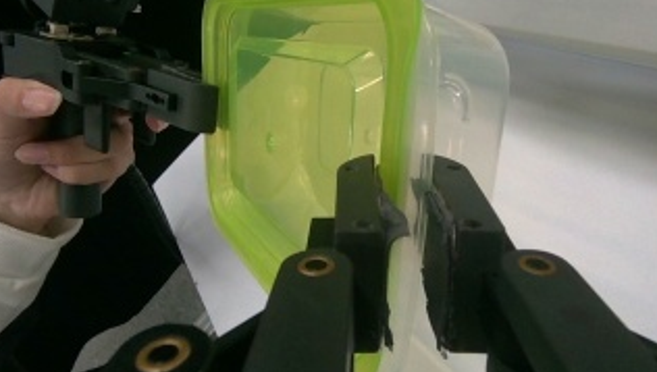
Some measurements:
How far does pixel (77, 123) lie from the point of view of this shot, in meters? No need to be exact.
Approx. 0.27 m.
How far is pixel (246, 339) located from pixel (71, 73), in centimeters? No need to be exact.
Approx. 21 cm.
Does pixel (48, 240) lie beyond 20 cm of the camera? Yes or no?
Yes.
